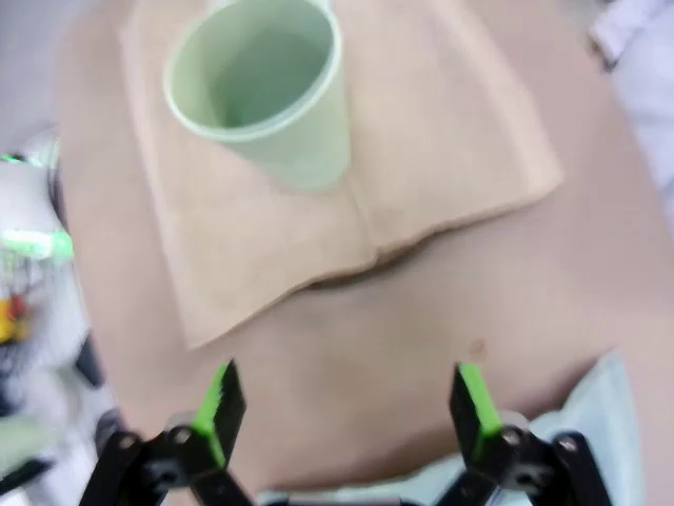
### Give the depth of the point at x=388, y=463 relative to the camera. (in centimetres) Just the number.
29.8

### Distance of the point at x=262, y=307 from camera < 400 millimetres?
yep

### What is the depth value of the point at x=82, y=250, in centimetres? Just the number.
34.5

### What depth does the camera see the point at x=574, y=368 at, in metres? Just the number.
0.279

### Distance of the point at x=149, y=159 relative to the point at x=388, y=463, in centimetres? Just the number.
36.1

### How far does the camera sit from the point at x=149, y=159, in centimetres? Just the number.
33.6

